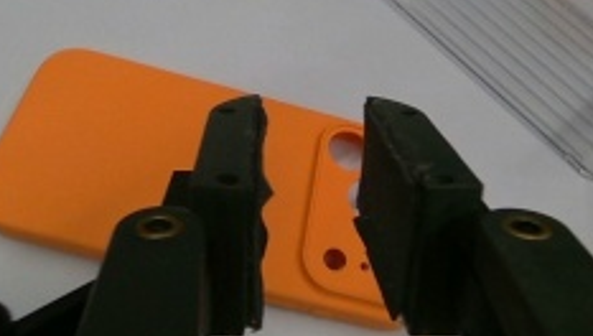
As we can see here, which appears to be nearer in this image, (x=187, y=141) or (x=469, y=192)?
(x=469, y=192)

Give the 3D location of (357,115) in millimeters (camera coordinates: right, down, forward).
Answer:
(25, -22, 233)

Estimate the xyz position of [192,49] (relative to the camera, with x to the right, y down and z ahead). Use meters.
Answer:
(-0.044, -0.050, 0.229)

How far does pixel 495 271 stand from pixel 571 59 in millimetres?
243

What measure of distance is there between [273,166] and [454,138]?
0.285 feet

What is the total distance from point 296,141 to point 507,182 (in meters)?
0.094

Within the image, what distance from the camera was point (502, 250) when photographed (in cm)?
7.1

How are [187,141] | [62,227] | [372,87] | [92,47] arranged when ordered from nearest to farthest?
[62,227] → [187,141] → [92,47] → [372,87]

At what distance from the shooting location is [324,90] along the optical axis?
235 mm

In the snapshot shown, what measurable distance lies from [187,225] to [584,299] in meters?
0.049

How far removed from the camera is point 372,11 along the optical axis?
0.266 m

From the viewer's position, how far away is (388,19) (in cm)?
26.6

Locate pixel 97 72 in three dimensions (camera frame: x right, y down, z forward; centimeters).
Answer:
(-7.3, -3.5, 19.9)

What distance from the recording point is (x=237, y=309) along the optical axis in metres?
0.087

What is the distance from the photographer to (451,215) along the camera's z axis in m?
0.081

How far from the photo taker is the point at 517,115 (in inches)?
9.95

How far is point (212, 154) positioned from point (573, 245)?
0.054 metres

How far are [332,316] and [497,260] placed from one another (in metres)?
0.120

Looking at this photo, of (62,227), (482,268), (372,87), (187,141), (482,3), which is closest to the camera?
(482,268)

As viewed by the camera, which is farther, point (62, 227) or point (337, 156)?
point (337, 156)

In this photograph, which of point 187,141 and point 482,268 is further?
point 187,141

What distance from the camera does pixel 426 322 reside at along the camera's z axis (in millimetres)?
88

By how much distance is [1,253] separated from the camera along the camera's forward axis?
173mm
